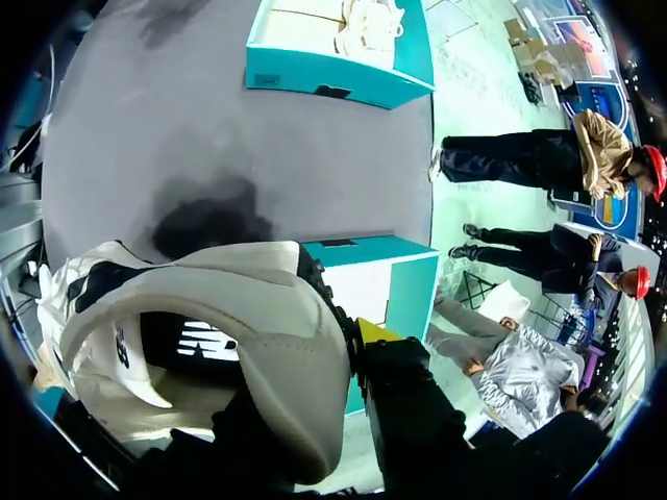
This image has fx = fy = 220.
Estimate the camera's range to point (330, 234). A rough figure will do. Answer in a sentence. The distance from the camera to point (330, 234) is 421 mm.
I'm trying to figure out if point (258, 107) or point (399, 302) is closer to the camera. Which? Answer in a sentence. From the camera's viewpoint, the closer of point (258, 107) and point (399, 302) is point (258, 107).
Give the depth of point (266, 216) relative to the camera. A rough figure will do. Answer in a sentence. Point (266, 216) sits 372 mm from the camera.
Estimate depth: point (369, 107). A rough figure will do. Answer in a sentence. In this image, the depth of point (369, 107) is roughly 390 mm.
